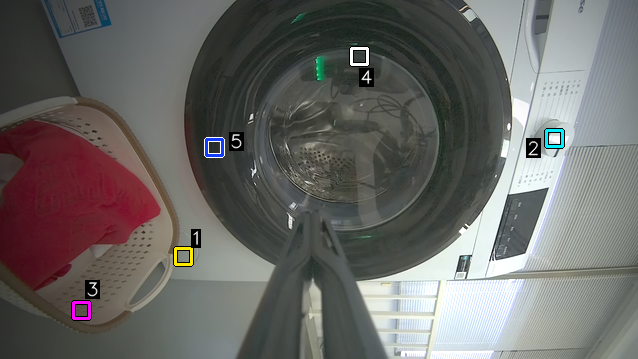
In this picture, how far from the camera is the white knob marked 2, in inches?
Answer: Roughly 12.5 inches from the viewpoint.
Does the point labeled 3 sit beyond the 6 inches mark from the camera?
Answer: yes
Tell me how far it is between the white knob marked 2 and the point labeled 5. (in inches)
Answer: I get 18.7 inches.
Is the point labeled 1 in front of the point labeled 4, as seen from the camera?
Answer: no
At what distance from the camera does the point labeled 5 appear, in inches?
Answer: Roughly 14.2 inches from the viewpoint.
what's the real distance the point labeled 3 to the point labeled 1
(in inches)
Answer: About 8.0 inches apart.
